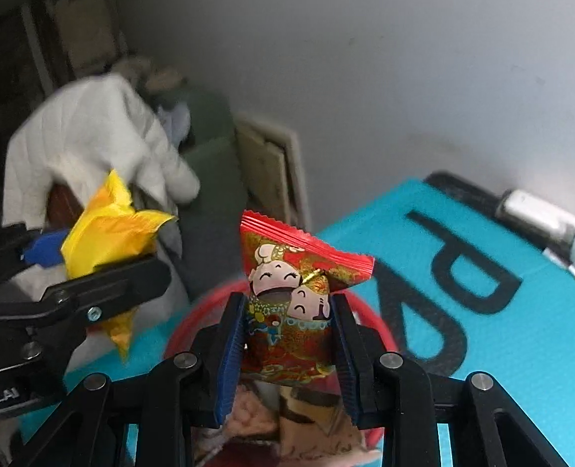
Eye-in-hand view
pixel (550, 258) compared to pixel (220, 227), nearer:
pixel (550, 258)
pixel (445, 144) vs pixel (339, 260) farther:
pixel (445, 144)
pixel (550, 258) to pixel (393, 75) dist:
38 centimetres
